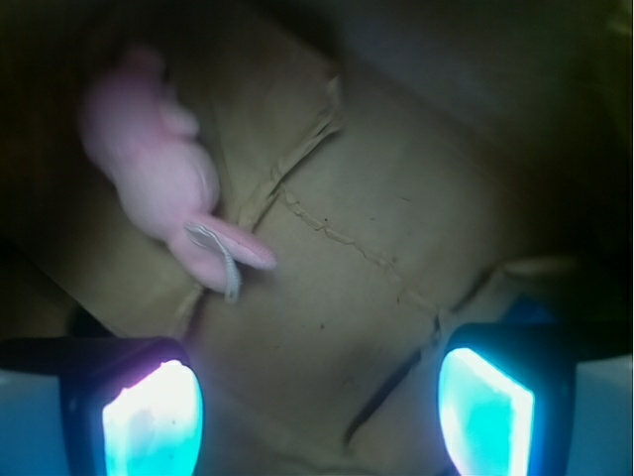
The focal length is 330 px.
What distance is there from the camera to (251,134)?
0.143 m

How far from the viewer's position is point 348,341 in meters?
0.153

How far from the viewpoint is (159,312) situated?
0.478ft

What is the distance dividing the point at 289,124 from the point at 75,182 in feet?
0.333

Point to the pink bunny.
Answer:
(158, 182)

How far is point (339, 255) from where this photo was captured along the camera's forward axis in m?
0.151

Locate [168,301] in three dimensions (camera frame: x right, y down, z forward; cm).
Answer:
(-6.0, 2.7, 14.6)

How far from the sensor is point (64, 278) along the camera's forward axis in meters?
0.145

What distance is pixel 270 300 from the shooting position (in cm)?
14.9

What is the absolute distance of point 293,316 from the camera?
0.493ft

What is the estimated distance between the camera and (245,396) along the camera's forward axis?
0.492ft

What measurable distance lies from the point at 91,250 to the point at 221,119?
84mm

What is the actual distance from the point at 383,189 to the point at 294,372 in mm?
94

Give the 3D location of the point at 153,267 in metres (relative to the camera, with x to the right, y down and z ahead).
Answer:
(-0.066, 0.011, 0.145)

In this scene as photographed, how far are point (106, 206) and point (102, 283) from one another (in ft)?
0.114
